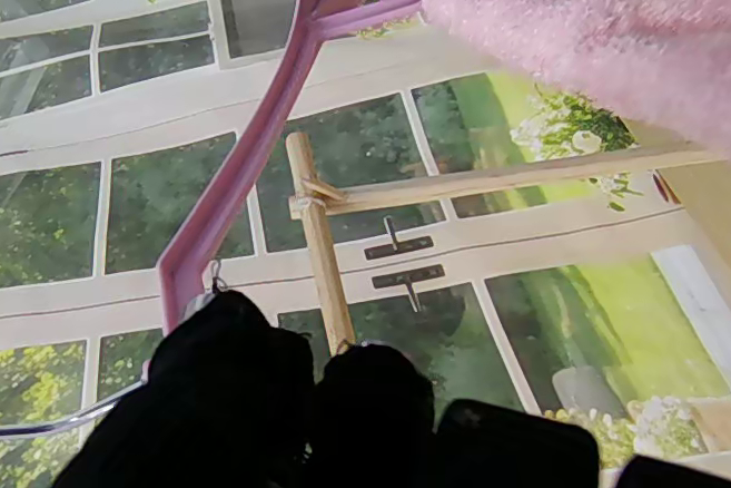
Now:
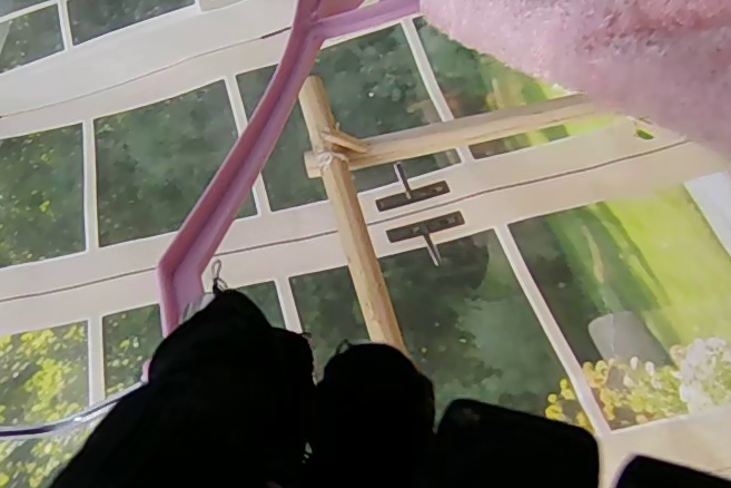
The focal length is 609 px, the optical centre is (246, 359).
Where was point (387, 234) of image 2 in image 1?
[372, 281]
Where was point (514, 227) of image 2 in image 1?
[490, 282]
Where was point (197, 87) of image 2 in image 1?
[210, 136]
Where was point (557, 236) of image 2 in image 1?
[529, 293]
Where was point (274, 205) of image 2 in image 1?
[270, 247]
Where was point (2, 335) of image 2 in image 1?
[6, 348]
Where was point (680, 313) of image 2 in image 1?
[639, 371]
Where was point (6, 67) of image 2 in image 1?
[36, 107]
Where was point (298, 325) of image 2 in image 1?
hidden
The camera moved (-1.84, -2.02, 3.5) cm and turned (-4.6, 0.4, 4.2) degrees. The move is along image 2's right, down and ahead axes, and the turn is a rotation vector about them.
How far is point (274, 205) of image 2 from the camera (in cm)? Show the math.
In image 1: (270, 247)
Lens distortion: small
With the camera's turn undone = (270, 247) rotated by (4.6, -0.4, -4.2) degrees = (256, 194)
Disparity in x = 256 - 274 = -18 px
Pixels from centre = 256 - 246 = 10 px
Depth = (focal length · move right - pixels from centre · move ahead) / disparity = (609 · (-1.84) - 10 · 3.5) / (-18) = (-1120.56 - 35) / (-18) = -1155.56 / (-18) = 64.2 cm
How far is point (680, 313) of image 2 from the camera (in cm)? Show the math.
In image 1: (639, 371)
Lens distortion: small
With the camera's turn undone = (639, 371) rotated by (4.6, -0.4, -4.2) degrees = (632, 293)
Disparity in x = 632 - 680 = -48 px
Pixels from centre = 632 - 246 = 386 px
Depth = (focal length · move right - pixels from centre · move ahead) / disparity = (609 · (-1.84) - 386 · 3.5) / (-48) = (-1120.56 - 1351) / (-48) = -2471.56 / (-48) = 51.5 cm
